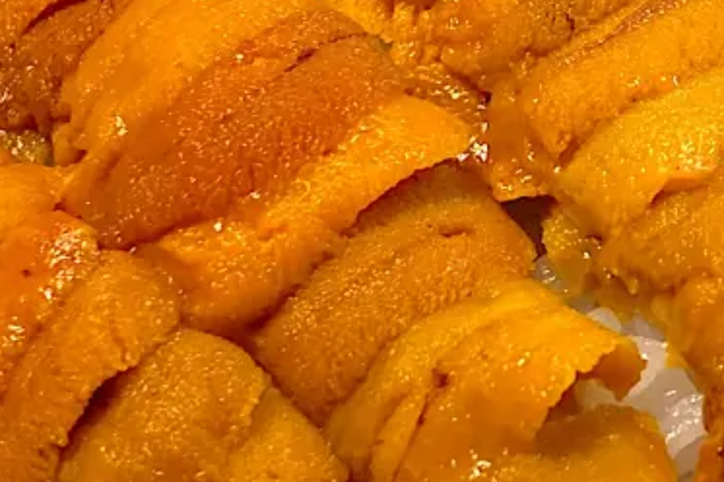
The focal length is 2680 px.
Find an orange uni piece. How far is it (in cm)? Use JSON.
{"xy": [237, 129], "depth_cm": 22.8}
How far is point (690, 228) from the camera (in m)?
0.219
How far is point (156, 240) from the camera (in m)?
0.227
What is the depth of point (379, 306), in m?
0.220
